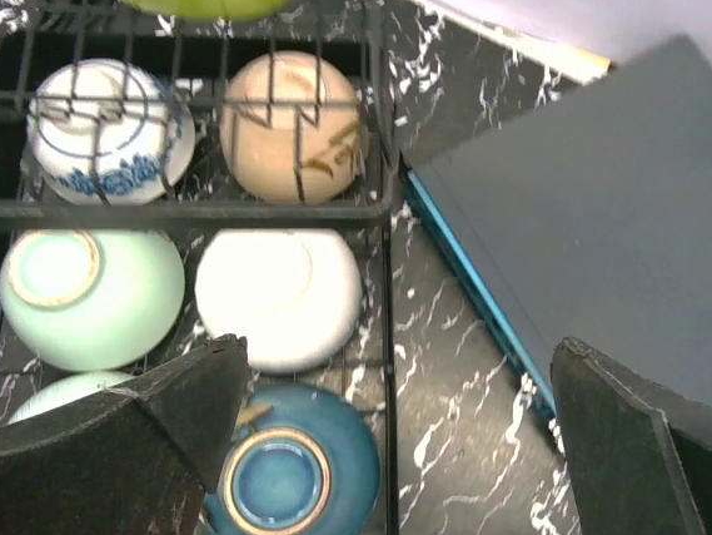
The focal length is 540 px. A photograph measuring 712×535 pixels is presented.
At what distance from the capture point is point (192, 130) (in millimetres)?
446

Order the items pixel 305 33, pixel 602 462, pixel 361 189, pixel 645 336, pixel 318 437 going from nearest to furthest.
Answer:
pixel 602 462
pixel 318 437
pixel 645 336
pixel 361 189
pixel 305 33

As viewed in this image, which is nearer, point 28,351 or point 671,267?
point 671,267

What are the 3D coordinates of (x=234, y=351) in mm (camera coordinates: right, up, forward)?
(-32, -22, 148)

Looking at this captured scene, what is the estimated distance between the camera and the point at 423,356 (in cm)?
42.5

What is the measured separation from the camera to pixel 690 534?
2.68 inches

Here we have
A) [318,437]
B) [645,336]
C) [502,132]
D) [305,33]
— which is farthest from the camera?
[305,33]

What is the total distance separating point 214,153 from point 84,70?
108 millimetres

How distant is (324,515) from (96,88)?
1.058ft

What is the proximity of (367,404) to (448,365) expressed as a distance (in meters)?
0.07

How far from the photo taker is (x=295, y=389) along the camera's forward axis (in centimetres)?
36.2

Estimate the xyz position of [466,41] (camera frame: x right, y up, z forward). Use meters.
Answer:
(0.104, 0.212, 0.506)

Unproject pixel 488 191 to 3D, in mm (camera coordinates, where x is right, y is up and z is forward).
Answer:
(104, 59, 415)

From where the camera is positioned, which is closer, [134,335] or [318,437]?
[318,437]

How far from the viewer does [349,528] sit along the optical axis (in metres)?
0.33

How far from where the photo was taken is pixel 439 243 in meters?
0.43

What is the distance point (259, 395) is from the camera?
14.12 inches

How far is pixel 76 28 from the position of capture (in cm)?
50.4

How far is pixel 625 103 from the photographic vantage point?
0.43 m

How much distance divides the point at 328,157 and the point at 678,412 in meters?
0.34

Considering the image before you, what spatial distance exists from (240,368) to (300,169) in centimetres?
25.1

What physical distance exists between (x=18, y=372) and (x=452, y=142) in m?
0.39

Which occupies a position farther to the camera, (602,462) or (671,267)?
(671,267)
